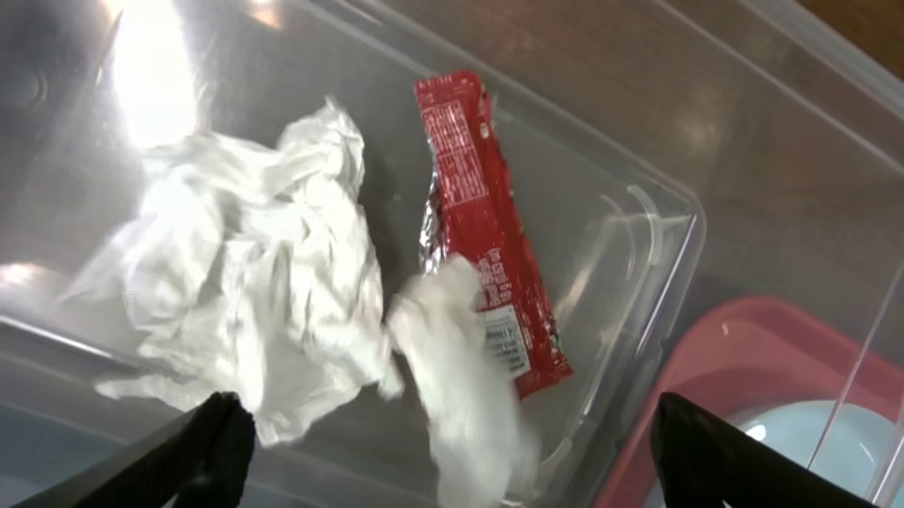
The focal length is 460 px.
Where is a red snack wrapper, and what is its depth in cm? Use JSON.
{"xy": [472, 223], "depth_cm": 17.6}
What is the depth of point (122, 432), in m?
0.164
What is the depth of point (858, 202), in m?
0.243
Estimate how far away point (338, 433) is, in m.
0.192
